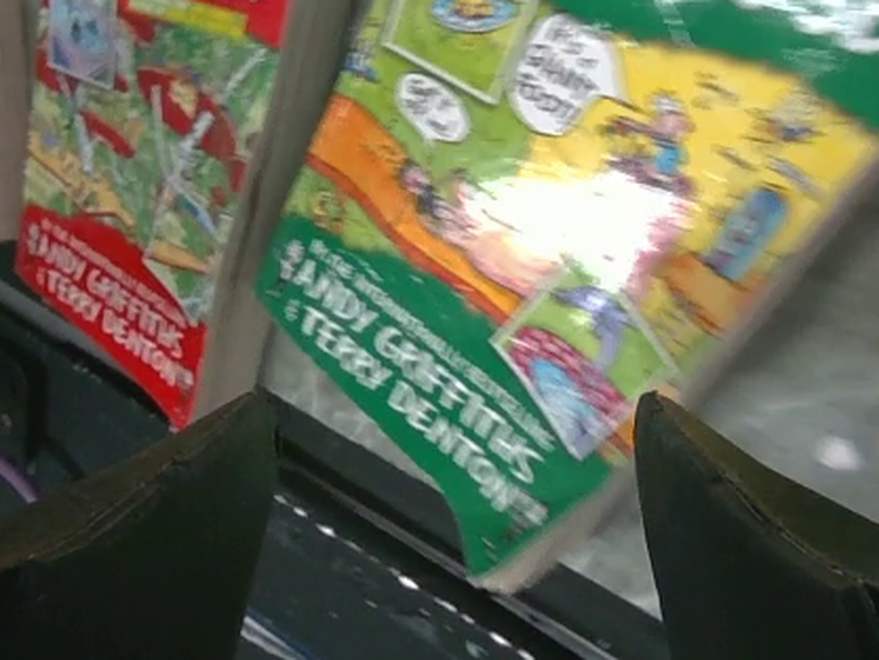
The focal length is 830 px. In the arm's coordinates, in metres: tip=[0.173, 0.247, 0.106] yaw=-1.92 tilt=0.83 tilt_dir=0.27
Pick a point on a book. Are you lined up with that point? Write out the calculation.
Book: pixel (641, 55)
Going straight down, the gripper lands at: (604, 338)
Offset right in the image ≈ 0.006 m
Offset up in the image ≈ 0.066 m
Image right, in the arm's axes = (cos(yaw), sin(yaw)) = (cos(-1.92), sin(-1.92)) = (-0.342, -0.940)
Image up, in the arm's axes = (-sin(yaw), cos(yaw)) = (0.940, -0.342)
Move = offset right * image right + offset up * image up = 0.006 * (-0.342, -0.940) + 0.066 * (0.940, -0.342) = (0.060, -0.028) m
New position = tip + move = (0.173, 0.247) + (0.060, -0.028) = (0.233, 0.219) m
Length of the move = sqrt(0.060^2 + (-0.028)^2) = 0.066 m
Lined up (within 0.02 m)? 0.066 >= 0.02, so no
